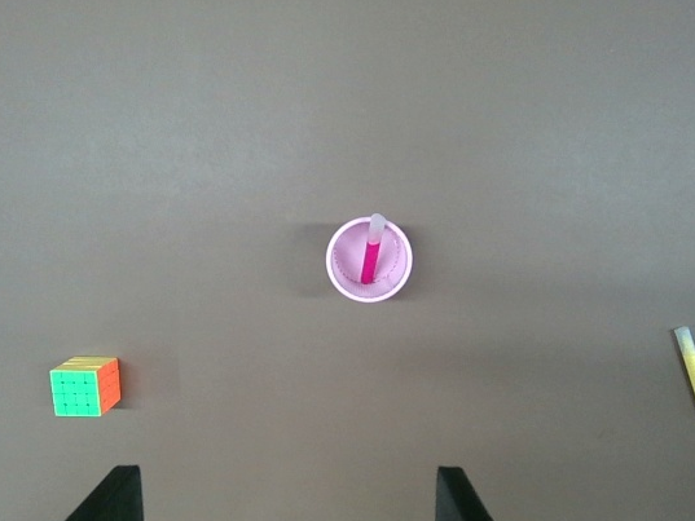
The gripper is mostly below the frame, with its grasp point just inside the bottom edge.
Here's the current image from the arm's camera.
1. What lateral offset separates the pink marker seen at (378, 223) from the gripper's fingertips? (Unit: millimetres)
68 millimetres to the right.
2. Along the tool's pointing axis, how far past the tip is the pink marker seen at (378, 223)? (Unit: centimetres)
About 36.0 centimetres.
